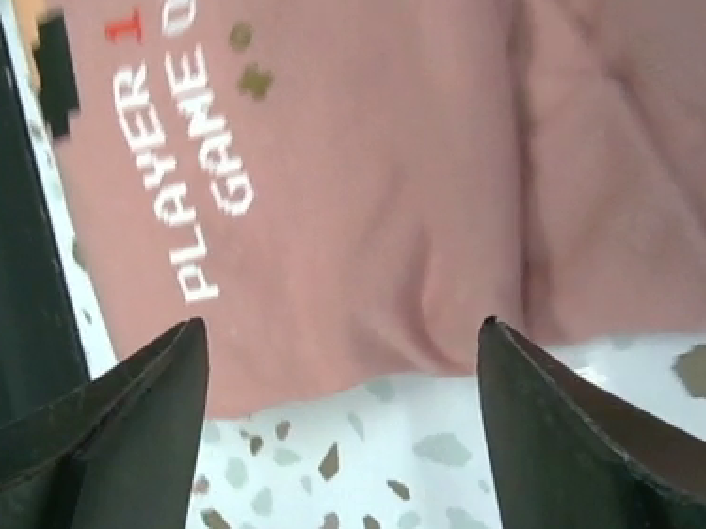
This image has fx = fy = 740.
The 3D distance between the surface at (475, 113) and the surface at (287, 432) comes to 16 cm.
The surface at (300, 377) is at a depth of 25 cm.
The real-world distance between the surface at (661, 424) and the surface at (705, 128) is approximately 13 cm.
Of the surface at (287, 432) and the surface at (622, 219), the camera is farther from the surface at (287, 432).
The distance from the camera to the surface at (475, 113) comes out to 21 cm.
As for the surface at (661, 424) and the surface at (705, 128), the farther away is the surface at (705, 128).
